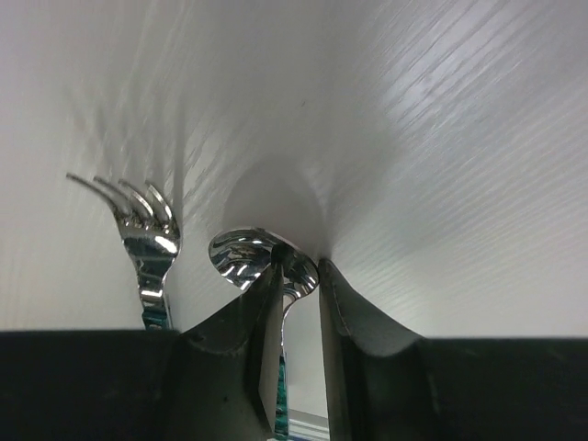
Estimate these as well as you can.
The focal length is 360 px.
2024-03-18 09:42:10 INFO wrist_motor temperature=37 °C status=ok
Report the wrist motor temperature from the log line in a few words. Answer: 37 °C
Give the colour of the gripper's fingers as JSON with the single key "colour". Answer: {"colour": "black"}
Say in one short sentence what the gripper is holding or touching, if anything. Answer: The gripper's fingertips are at the bowl of a spoon and appear to be touching it.
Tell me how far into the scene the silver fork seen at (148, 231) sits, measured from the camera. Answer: 5.1 inches.
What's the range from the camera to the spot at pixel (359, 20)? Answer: 2.9 inches.
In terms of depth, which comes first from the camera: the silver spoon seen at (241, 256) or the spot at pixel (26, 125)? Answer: The spot at pixel (26, 125).
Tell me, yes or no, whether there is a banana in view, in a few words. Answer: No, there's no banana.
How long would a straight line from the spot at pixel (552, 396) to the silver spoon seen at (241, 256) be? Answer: 4.5 inches.
